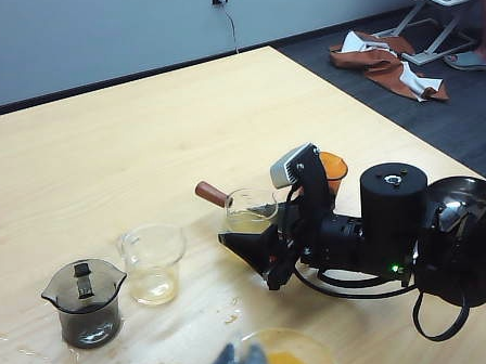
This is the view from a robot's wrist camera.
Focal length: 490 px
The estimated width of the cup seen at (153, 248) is 0.056 metres.
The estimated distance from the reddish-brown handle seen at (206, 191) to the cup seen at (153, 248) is 0.090 metres.
